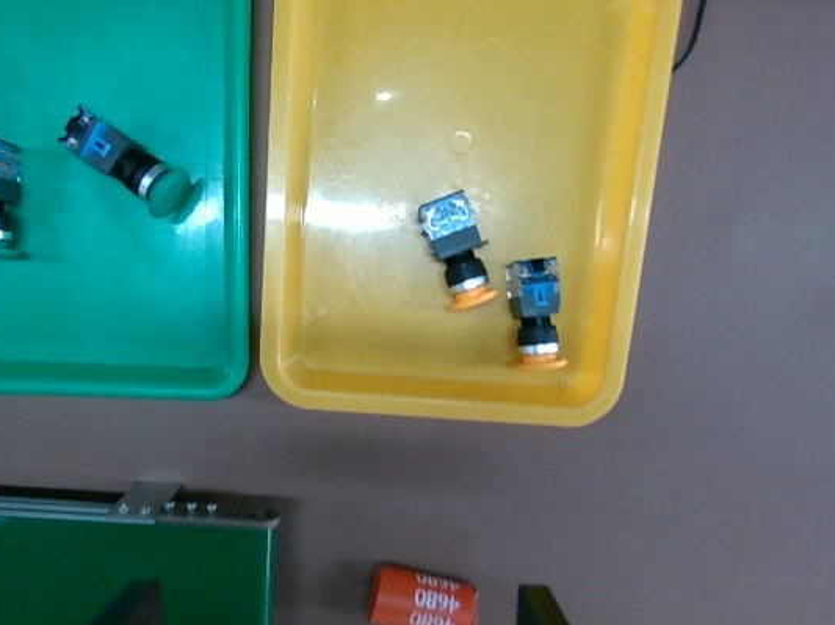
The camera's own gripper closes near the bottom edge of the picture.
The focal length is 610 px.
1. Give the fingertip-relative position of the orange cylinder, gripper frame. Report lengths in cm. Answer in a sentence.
The gripper-frame move from the fingertips to the orange cylinder is 3.6 centimetres to the right, 14.4 centimetres down and 28.2 centimetres forward.
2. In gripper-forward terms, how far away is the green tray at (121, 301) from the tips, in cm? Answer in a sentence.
Looking down the gripper's axis, the fingertips are behind the green tray at (121, 301) by 29.6 centimetres.
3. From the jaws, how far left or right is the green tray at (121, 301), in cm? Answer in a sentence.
The arm's lateral step to align the jaws with the green tray at (121, 301) is 18.1 centimetres to the left.
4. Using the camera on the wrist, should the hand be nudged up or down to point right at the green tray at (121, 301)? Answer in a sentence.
Pointing the TCP at the green tray at (121, 301) means moving it in the image up.
